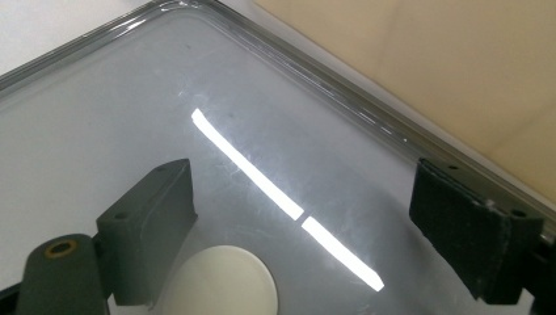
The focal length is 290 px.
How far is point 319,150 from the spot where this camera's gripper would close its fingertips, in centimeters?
1.5

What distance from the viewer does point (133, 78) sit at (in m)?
0.14

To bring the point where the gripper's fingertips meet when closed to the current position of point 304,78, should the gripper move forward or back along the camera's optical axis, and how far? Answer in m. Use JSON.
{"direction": "forward", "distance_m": 0.029}

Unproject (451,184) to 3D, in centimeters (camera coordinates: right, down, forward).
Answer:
(4.4, 0.7, 7.1)

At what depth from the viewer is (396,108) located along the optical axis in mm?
129

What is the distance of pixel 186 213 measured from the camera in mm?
89

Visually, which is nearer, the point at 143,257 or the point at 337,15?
the point at 143,257

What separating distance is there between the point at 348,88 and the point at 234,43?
67 millimetres

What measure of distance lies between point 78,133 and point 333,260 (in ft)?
0.40

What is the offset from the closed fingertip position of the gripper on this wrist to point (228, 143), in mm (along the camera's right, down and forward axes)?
(-30, -12, 10)

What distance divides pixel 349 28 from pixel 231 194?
8.9 centimetres

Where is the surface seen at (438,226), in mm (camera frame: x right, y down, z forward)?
(43, 19, 76)

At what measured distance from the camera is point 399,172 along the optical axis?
0.12 m

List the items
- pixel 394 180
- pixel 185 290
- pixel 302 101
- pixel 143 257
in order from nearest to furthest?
pixel 143 257
pixel 185 290
pixel 394 180
pixel 302 101

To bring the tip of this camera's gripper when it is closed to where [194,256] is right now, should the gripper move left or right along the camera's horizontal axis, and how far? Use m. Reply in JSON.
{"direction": "left", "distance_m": 0.037}

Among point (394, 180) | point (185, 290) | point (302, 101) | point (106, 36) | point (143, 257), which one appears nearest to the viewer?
point (143, 257)

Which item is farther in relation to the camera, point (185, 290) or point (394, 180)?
point (394, 180)

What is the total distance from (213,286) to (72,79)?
0.13 metres

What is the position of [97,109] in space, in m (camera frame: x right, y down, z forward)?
(-0.084, -0.022, 0.132)

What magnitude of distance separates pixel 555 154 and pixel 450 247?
5.7cm

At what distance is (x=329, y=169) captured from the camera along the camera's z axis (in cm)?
11.6

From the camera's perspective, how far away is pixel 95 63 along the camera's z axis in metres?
0.15

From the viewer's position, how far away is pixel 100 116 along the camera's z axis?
0.428ft

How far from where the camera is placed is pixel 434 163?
0.08 meters

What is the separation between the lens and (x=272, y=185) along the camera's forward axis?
0.11m

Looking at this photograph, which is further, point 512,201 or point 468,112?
point 468,112
